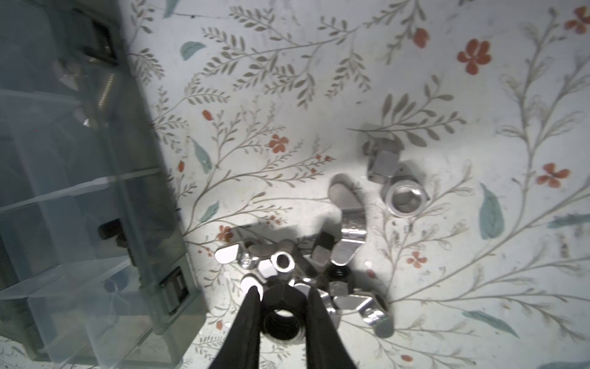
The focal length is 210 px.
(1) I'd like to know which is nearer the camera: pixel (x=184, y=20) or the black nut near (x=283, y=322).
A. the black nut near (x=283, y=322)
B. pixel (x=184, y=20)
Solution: A.
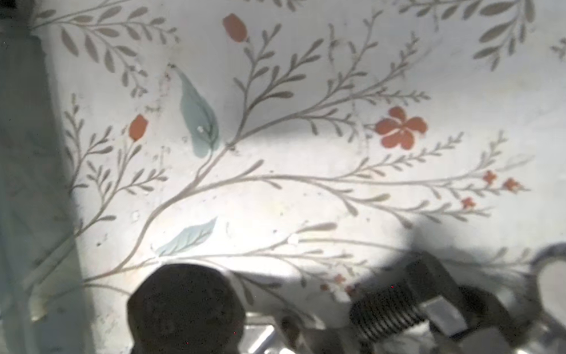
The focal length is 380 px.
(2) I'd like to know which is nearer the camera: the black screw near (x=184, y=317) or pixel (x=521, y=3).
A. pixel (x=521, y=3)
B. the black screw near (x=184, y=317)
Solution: B.
